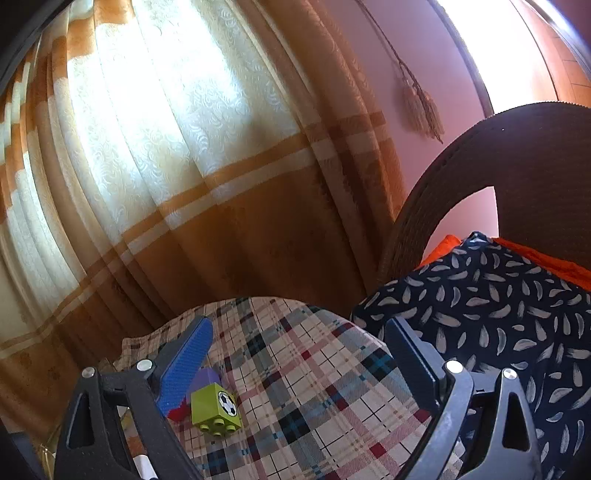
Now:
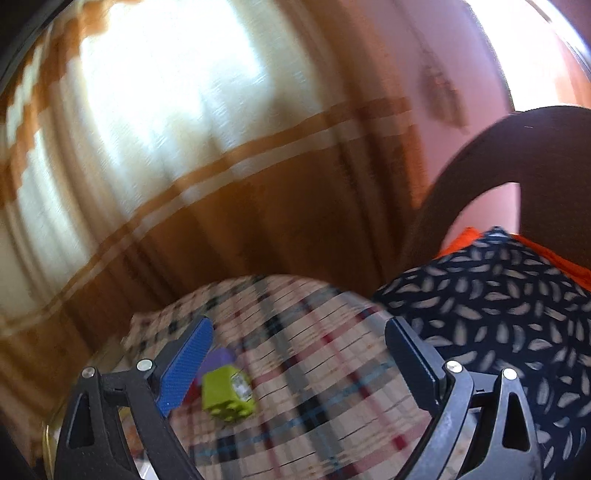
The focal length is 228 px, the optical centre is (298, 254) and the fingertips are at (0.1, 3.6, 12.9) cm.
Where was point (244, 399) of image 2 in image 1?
[231, 414]
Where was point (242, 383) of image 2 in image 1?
[229, 399]
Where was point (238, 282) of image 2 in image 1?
[222, 304]
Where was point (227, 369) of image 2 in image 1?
[214, 386]
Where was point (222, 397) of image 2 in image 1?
[210, 413]
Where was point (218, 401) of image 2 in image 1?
[207, 417]
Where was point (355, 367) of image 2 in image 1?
[334, 380]
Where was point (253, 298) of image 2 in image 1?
[236, 319]
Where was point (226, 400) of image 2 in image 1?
[215, 415]
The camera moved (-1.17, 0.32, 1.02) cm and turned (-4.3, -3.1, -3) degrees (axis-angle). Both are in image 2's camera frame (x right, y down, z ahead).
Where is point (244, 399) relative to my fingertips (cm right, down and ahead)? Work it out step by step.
Same point in image 1: (231, 414)
Lens distortion: too large to triangulate
Depth ≈ 15.5 cm
Right of the camera ≈ -4.4 cm
Down from the camera ≈ 11.9 cm
Offset = (right, down, depth) − fingertips = (-4.4, 11.9, 15.5) − (0.1, 3.6, 12.9) = (-4.5, 8.3, 2.6) cm
Between the fingers? no
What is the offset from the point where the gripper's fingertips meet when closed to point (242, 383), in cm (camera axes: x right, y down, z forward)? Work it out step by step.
Same point in image 1: (229, 399)
Lens distortion: too large to triangulate
Depth ≈ 17.0 cm
Right of the camera ≈ -4.9 cm
Down from the camera ≈ 11.1 cm
Offset = (right, down, depth) − fingertips = (-4.9, 11.1, 17.0) − (0.1, 3.6, 12.9) = (-5.0, 7.5, 4.1) cm
Between the fingers? no
